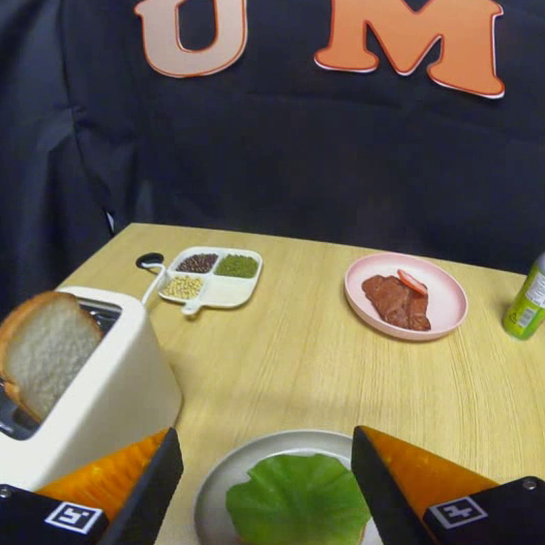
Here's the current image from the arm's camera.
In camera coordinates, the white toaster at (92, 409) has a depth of 18.3 cm.
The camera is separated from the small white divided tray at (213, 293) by 50.2 cm.
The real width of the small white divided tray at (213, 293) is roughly 16.6 cm.
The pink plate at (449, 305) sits 48.5 cm from the camera.
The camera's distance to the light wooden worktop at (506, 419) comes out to 31.7 cm.
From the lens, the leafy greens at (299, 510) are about 23.0 cm away.
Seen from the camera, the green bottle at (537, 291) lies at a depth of 37.2 cm.
